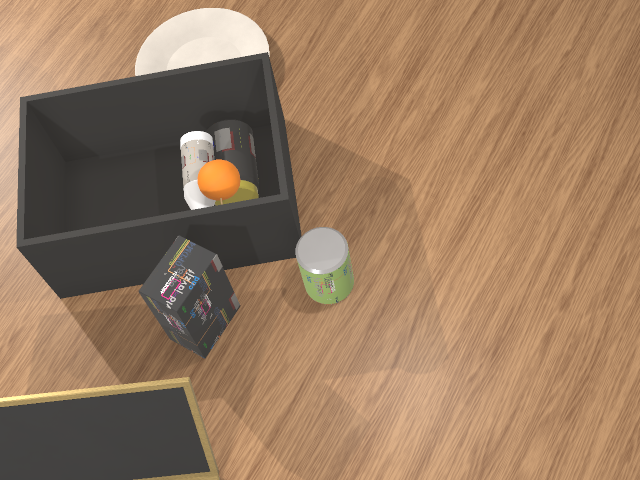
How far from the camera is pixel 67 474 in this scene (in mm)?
1255

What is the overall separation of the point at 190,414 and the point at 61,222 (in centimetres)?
44.8

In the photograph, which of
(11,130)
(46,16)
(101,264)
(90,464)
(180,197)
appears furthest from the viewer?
(46,16)

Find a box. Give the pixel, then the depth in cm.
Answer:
(191, 296), 123.0 cm

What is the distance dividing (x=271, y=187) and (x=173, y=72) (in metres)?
0.235

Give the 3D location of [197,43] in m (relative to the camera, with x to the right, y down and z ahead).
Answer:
(-0.214, -0.344, 1.638)

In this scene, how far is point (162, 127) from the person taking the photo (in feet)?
4.937

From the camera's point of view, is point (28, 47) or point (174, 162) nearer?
point (174, 162)

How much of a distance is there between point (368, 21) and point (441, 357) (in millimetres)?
630

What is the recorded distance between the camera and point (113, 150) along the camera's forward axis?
154.1 cm

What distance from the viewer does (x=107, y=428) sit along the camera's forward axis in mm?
1201

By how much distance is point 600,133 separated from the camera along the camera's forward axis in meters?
1.464

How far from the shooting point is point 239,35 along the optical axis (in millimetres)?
1628

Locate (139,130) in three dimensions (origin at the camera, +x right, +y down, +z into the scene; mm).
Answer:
(-290, -176, 1504)

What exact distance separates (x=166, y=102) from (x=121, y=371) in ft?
1.369

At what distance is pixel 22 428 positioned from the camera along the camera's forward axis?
1197 millimetres

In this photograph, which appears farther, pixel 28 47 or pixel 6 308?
pixel 28 47

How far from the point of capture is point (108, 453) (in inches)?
48.45
